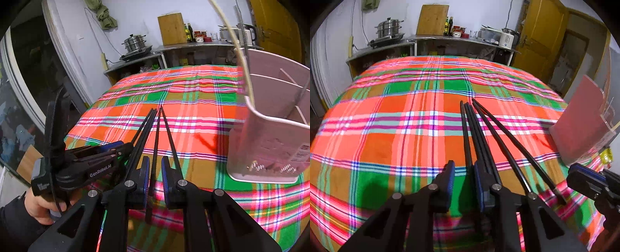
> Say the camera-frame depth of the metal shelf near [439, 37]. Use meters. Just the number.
0.824
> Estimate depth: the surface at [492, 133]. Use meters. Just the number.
0.164
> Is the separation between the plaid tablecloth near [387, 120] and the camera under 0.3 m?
Yes
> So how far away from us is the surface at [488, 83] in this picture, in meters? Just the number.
0.255
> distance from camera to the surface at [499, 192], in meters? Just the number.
0.071
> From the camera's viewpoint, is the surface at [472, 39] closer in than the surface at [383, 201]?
No
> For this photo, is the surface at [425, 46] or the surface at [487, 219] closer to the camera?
surface at [487, 219]
